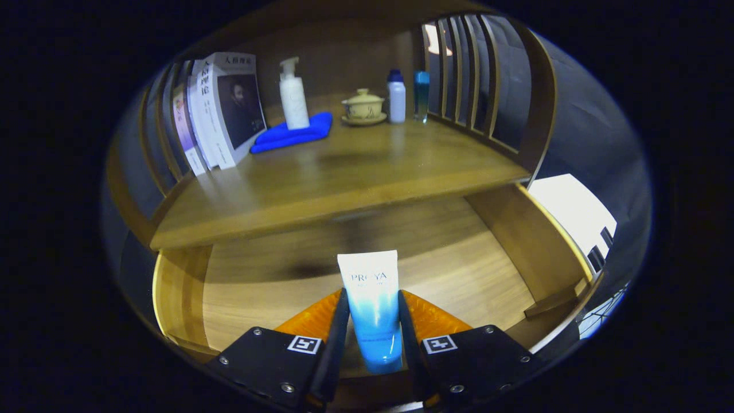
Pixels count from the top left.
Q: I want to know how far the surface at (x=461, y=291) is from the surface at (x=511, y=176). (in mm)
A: Around 166 millimeters, point to point.
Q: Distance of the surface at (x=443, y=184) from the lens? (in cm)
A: Depth: 16.1 centimeters.
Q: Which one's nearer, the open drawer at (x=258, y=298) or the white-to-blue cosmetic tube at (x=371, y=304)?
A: The white-to-blue cosmetic tube is closer to the camera.
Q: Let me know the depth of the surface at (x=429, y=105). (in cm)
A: Its depth is about 36.6 centimeters.
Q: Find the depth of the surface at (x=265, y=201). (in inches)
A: That's 6.1 inches.
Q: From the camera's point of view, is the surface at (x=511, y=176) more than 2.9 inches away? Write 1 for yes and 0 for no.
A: 1
